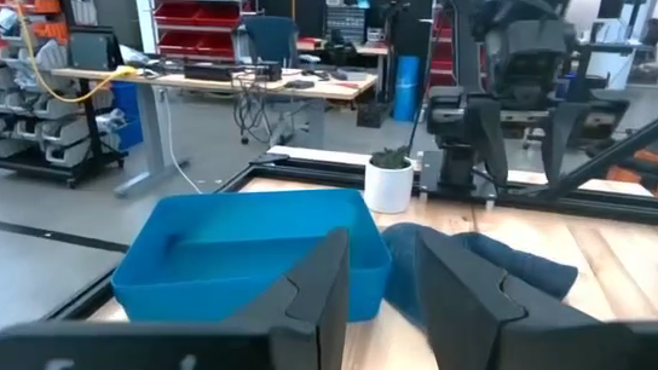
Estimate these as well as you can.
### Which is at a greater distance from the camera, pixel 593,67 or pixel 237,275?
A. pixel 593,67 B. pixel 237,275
A. pixel 593,67

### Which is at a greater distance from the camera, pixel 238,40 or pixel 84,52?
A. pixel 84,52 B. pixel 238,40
B. pixel 238,40

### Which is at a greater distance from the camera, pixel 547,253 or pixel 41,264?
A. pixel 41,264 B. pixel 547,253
A. pixel 41,264

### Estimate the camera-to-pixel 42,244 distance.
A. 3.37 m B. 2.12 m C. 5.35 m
B. 2.12 m

